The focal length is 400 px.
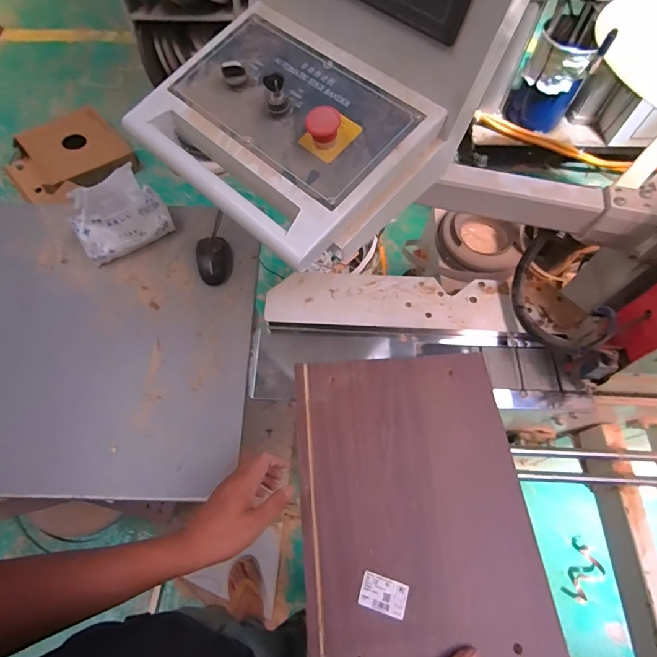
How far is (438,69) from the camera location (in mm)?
463

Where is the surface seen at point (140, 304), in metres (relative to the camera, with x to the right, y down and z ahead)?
(-0.360, -0.044, 0.761)

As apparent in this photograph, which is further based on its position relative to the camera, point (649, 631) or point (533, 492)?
point (533, 492)

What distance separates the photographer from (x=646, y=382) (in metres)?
0.64

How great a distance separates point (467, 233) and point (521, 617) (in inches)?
38.91

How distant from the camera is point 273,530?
4.427ft

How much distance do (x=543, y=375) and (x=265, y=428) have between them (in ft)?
3.42

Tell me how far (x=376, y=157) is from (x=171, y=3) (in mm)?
1956

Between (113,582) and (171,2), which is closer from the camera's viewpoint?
(113,582)

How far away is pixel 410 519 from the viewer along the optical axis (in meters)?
0.57

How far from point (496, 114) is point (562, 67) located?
321 mm

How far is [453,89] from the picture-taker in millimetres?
457

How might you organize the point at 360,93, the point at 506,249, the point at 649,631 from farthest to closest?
the point at 506,249, the point at 649,631, the point at 360,93

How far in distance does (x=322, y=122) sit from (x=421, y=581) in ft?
1.91

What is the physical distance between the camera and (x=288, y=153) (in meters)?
0.47

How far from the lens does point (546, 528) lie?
1401 millimetres

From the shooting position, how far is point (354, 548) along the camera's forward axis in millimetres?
546

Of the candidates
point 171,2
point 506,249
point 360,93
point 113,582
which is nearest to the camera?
point 113,582

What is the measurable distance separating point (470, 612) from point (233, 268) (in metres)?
0.67

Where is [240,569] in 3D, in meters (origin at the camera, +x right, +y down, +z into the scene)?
(-0.289, 0.789, 1.275)

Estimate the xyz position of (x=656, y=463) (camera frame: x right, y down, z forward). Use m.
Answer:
(0.609, 0.253, 0.763)

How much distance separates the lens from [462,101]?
45.7 cm

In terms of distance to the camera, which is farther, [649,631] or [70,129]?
[70,129]
